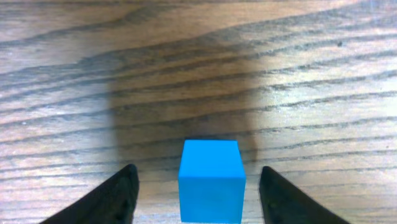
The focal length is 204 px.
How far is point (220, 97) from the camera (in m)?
0.089
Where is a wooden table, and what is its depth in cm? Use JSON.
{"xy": [186, 75], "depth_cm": 8.6}
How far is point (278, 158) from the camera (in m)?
0.100
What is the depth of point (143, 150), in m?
0.101
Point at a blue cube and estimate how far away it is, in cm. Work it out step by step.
Position in the image: (209, 180)
Edges: (178, 180), (245, 182)
Size in the image = sqrt((245 - 178)^2 + (182 - 180)^2) = 67 px
Actual size ≈ 2.5 cm
Depth = focal length * actual size / size in the image = 204 * 2.5 / 67 = 7.6 cm
